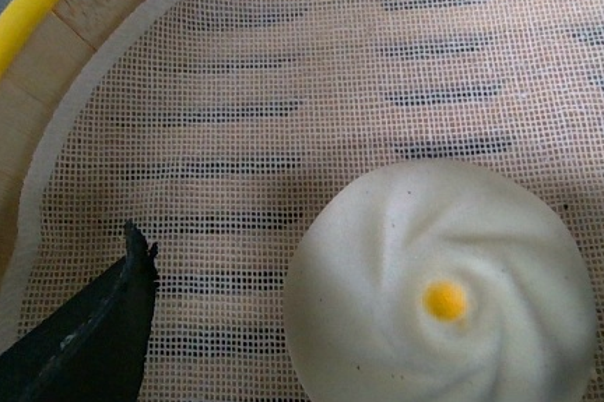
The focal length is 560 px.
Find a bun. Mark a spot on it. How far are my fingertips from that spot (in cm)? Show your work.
Where the fingertips would meet: pixel (374, 260), depth: about 10.2 cm
Bun: pixel (432, 324), depth: about 8.5 cm
Ahead = object depth - fingertip depth = 8.5 - 10.2 = -1.7 cm
Right of the fingertips: about 0.7 cm
Down from the fingertips: about 0.6 cm
Total distance = sqrt(ahead^2 + right^2 + down^2) = sqrt((-1.7)^2 + 0.7^2 + 0.6^2) = 1.9 cm
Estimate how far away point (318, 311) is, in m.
0.093
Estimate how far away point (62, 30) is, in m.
0.118
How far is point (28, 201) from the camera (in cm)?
11.8
